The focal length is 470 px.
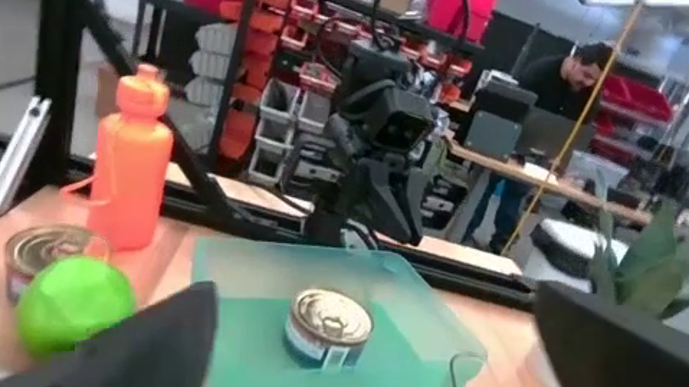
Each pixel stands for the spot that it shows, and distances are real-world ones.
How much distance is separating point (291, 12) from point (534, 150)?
1.305 meters

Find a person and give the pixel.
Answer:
[574,66]

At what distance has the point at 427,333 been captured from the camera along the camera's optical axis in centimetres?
48.6

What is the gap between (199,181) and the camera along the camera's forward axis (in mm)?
580

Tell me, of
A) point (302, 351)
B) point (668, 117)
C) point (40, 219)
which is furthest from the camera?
point (668, 117)

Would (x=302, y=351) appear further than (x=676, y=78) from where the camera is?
No

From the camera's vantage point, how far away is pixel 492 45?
433.5cm

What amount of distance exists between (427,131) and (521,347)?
329mm

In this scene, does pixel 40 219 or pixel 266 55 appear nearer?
pixel 40 219

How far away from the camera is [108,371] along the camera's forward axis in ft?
0.204

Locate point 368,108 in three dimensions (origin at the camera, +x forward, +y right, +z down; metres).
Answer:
(0.462, 0.024, -0.082)

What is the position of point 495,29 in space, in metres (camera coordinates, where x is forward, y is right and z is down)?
(4.327, 1.363, -1.478)

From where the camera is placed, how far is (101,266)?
341 mm

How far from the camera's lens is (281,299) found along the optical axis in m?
0.510

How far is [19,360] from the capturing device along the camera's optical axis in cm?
32.8

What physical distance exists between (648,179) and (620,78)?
2.354 metres

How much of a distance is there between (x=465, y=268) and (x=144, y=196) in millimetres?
466

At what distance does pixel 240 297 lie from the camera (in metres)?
0.490
